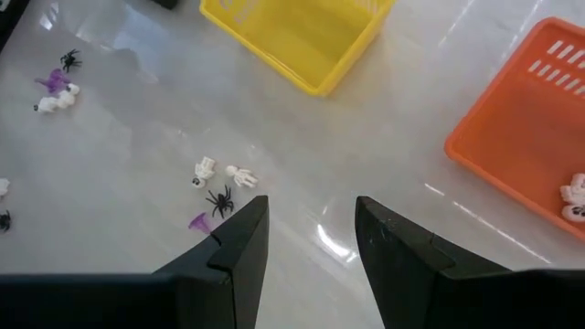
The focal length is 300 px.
Q: would 30 cm of forward travel leave the gripper short of the orange basket at (521, 137)
A: no
Q: Need the left-right offset of the orange basket at (521, 137) wrt the fingertips. Tell me briefly.
A: Looks like 17.5 cm to the right.
